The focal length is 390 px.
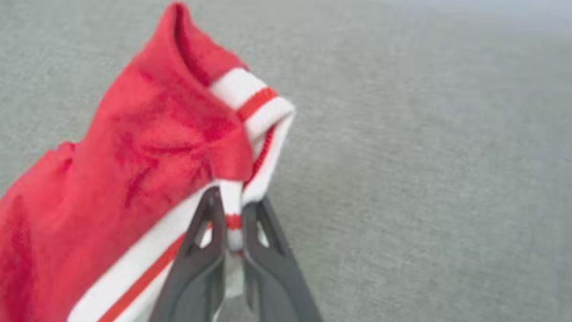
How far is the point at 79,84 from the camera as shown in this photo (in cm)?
25.3

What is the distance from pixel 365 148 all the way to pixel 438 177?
44 mm

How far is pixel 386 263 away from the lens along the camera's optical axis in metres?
0.206

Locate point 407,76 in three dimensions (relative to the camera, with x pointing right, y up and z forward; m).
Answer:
(0.082, 0.058, 0.276)

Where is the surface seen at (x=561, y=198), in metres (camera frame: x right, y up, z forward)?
(0.155, -0.021, 0.234)

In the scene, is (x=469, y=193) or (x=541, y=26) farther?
(x=541, y=26)

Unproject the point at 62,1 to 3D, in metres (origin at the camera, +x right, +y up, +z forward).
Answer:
(-0.189, 0.137, 0.302)

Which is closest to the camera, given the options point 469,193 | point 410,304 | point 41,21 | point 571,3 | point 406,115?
point 410,304

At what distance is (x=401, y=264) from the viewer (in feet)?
0.676

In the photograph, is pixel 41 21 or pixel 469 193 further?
pixel 41 21

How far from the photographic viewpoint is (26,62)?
262mm

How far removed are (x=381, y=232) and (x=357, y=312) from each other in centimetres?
4.5

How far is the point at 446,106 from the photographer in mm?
263

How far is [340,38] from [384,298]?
186 millimetres

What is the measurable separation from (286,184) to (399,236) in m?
0.067

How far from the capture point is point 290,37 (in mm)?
290

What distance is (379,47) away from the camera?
291mm

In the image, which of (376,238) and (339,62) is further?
(339,62)

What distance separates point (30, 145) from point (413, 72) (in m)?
0.263

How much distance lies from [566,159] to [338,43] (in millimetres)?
161

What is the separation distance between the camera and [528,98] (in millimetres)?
274

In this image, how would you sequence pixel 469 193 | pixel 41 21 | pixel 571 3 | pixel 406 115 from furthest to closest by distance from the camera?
1. pixel 571 3
2. pixel 41 21
3. pixel 406 115
4. pixel 469 193

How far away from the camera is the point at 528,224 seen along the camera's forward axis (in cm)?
22.4
